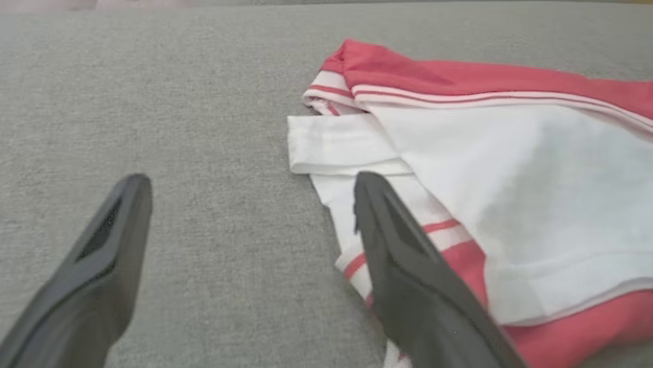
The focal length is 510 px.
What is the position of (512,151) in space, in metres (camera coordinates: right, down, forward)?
(0.070, -0.013, 0.207)

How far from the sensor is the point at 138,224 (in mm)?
90

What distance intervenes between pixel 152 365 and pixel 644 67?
352 millimetres

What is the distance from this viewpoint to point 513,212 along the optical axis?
0.193 metres

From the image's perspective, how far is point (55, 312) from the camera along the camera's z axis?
67 millimetres

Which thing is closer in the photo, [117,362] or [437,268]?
[437,268]

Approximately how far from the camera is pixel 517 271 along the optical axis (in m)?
0.182

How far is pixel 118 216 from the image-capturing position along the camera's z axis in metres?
0.086

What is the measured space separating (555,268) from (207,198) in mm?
129

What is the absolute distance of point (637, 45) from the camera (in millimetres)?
386

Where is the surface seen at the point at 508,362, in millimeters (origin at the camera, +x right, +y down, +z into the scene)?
(23, 23, 71)

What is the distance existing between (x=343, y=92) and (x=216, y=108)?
65 millimetres

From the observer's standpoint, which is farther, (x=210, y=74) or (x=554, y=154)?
(x=210, y=74)

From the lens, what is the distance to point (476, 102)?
23.4 centimetres

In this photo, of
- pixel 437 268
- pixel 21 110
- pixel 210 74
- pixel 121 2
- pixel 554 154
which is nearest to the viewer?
pixel 437 268

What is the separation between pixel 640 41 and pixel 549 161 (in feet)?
0.832

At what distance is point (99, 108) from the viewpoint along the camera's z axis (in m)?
0.247

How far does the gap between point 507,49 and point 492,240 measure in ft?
0.703

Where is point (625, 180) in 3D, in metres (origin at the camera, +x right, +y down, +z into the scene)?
(0.116, -0.002, 0.216)

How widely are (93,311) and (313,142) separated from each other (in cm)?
16.1

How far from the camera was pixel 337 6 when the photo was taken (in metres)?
0.414

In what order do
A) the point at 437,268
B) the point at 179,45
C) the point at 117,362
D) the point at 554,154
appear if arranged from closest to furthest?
the point at 437,268
the point at 117,362
the point at 554,154
the point at 179,45

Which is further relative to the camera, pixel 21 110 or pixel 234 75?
pixel 234 75
